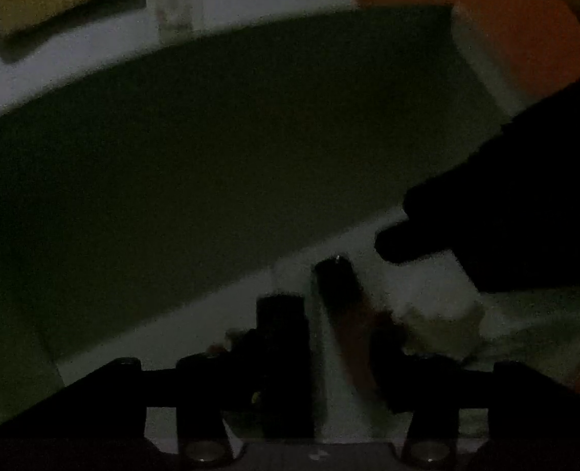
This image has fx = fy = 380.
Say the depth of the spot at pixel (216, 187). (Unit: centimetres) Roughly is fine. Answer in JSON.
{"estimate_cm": 27}
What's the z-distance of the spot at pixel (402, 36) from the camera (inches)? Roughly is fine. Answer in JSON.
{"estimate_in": 9}
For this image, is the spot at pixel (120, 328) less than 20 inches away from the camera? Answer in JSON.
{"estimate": true}
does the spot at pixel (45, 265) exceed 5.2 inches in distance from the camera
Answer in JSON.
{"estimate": true}
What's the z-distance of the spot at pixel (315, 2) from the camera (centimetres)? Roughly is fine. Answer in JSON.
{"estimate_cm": 33}
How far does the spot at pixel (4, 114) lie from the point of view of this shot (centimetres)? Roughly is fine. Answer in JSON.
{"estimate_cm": 13}
